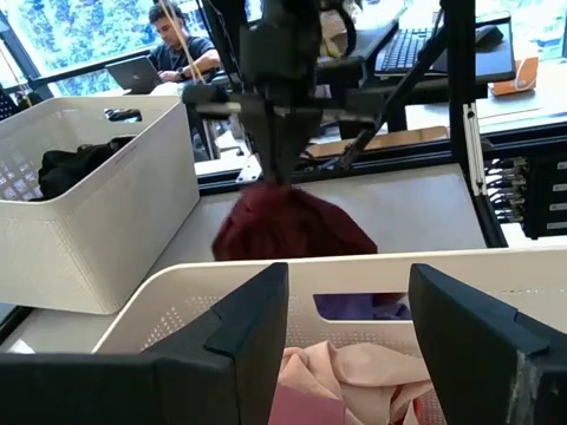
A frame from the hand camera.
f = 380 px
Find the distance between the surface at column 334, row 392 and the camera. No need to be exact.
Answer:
approx. 9 in
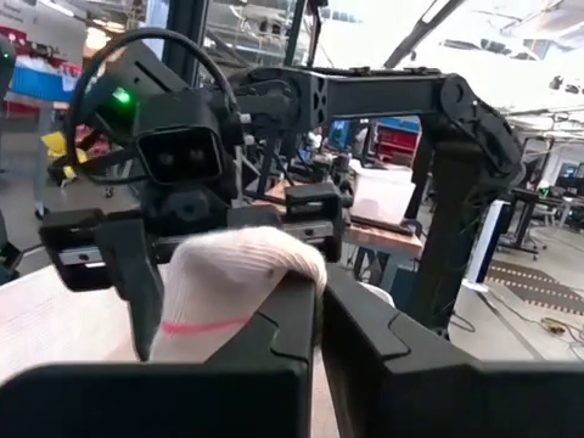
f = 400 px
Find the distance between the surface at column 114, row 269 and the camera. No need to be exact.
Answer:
approx. 8 in
